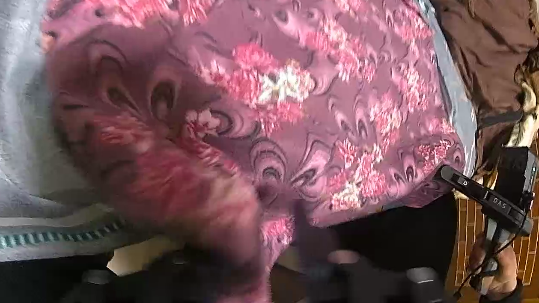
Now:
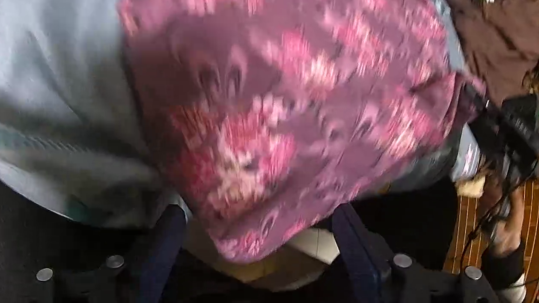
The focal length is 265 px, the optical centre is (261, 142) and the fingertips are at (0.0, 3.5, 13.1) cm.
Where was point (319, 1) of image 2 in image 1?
[280, 5]
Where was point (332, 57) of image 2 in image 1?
[304, 66]
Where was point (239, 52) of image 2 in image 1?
[171, 66]
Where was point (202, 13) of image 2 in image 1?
[128, 26]
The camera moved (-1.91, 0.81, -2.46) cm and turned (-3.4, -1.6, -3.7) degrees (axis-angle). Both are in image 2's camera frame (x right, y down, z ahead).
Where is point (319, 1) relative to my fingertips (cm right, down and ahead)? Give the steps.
Match in image 1: (280, 5)
Lens distortion: too large to triangulate
Estimated depth ≈ 16.0 cm
Right of the camera ≈ 3.9 cm
Down from the camera ≈ -9.6 cm
From the fingertips = (right, down, depth) - fingertips = (3.9, -9.6, 16.0) - (0.0, 3.5, 13.1) = (3.9, -13.1, 2.9) cm
If I closed now, would that point be between the fingertips? no
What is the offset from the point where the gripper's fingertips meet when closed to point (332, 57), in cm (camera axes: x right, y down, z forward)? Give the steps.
Match in image 1: (304, 66)
Lens distortion: too large to triangulate
Estimated depth ≈ 16.0 cm
Right of the camera ≈ 4.5 cm
Down from the camera ≈ -5.4 cm
From the fingertips = (right, down, depth) - fingertips = (4.5, -5.4, 16.0) - (0.0, 3.5, 13.1) = (4.5, -8.9, 2.9) cm
If I closed now, would that point be between the fingertips? no
